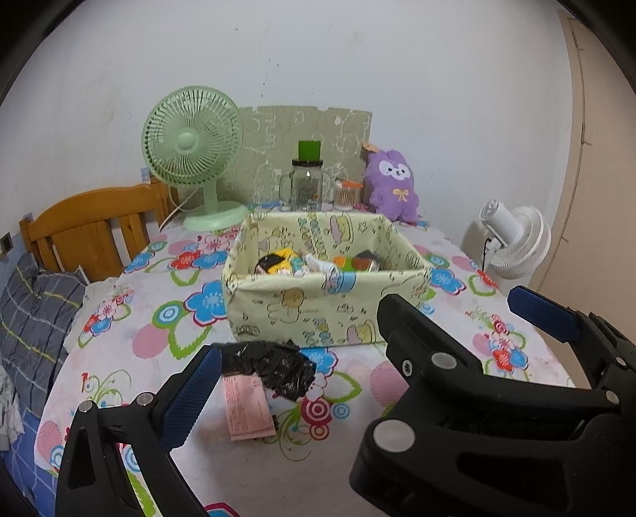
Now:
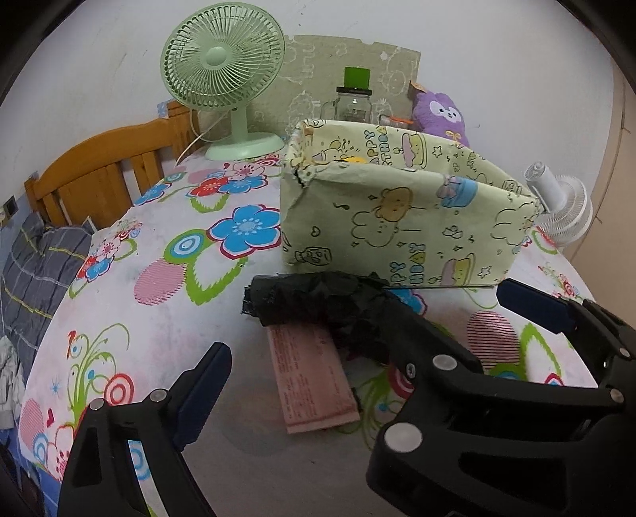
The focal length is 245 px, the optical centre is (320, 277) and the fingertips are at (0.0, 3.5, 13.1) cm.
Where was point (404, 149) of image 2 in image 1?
[332, 230]
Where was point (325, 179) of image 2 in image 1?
[243, 288]
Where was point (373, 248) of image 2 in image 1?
[286, 324]
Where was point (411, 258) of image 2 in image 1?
[317, 328]
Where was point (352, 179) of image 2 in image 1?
[260, 287]
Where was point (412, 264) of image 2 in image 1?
[319, 332]
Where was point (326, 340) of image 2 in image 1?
[257, 384]
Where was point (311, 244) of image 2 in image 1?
[245, 324]
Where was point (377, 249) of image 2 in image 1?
[290, 324]
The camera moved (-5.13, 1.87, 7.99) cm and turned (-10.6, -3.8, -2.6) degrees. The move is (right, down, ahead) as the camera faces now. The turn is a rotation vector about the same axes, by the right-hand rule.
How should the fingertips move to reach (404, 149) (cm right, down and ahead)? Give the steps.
Match in image 1: (332, 230)
Lens distortion: too large to triangulate
Depth by eye ≈ 23.7 cm
Right of the camera ≈ 9.5 cm
Down from the camera ≈ -14.4 cm
Offset = (right, down, depth) - fingertips = (9.5, -14.4, 23.7) - (0.0, 3.5, 13.1) = (9.5, -17.9, 10.6) cm
Between the fingers? no
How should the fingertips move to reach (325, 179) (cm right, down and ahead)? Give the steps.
Match in image 1: (243, 288)
Lens distortion: small
Without the rotation = (243, 288) rotated by (10.6, 3.8, 2.6) degrees = (260, 240)
Shift in x = 260 - 325 = -65 px
Pixels from centre = 260 - 320 = -60 px
Depth = (focal length * move right - pixels from centre * move ahead) / shift = (245 * (-5.13) - (-60) * 7.99) / (-65) = (-1256.85 - (-479.4)) / (-65) = -777.45 / (-65) = 12.0 cm
Right of the camera ≈ 0.3 cm
Down from the camera ≈ -5.1 cm
Offset = (right, down, depth) - fingertips = (0.3, -5.1, 12.0) - (0.0, 3.5, 13.1) = (0.3, -8.6, -1.1) cm
Between the fingers? no
